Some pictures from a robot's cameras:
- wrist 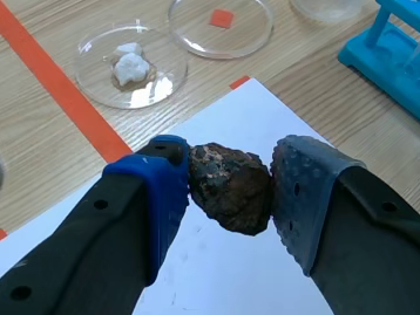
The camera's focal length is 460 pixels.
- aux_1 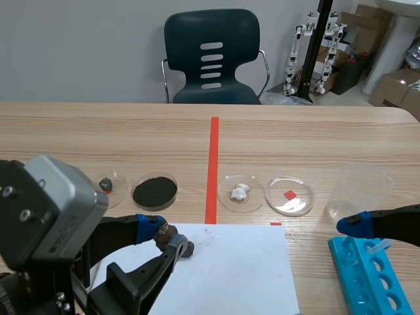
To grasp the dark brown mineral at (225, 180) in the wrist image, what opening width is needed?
I'd say 1 inch.
